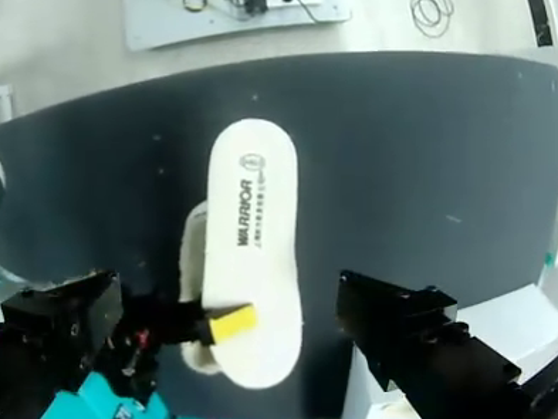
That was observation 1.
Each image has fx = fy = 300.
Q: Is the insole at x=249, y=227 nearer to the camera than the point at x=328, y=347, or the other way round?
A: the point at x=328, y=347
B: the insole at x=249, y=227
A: B
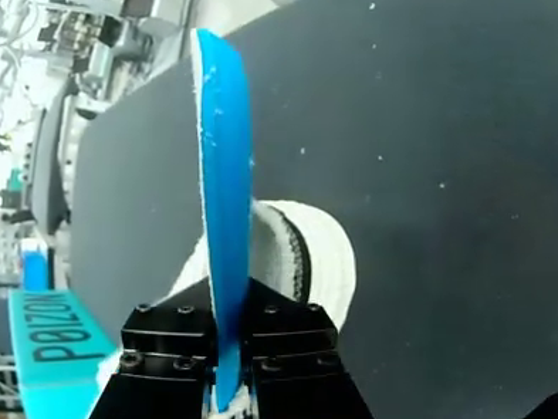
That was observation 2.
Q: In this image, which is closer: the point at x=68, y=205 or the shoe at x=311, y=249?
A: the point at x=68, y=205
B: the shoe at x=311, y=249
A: B
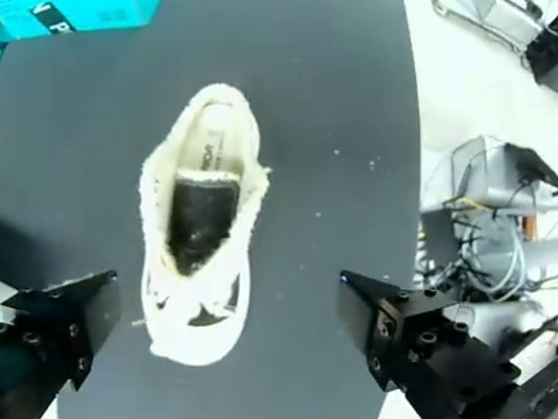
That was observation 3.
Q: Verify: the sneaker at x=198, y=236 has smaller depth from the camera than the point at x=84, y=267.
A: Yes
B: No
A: A
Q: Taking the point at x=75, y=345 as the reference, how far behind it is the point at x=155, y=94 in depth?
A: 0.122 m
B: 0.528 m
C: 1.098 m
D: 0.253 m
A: D
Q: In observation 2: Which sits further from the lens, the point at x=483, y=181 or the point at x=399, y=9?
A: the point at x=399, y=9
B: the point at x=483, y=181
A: A
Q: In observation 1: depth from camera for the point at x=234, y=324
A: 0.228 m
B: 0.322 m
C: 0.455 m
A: A
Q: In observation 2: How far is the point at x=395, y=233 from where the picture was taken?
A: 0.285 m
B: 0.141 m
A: B
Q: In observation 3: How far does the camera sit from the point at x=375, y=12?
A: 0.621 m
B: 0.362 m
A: B
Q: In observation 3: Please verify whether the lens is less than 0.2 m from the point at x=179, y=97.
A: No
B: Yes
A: A
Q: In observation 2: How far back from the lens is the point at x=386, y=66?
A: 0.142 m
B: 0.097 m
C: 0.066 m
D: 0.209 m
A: A
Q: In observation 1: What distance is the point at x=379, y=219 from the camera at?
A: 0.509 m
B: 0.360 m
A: B
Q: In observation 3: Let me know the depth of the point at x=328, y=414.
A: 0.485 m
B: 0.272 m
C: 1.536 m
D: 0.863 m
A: B
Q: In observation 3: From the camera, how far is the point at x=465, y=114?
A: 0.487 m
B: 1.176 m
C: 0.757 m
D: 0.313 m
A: B
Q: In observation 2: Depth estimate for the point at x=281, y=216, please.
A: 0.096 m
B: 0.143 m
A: B
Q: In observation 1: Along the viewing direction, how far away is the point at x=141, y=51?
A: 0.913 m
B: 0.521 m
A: A
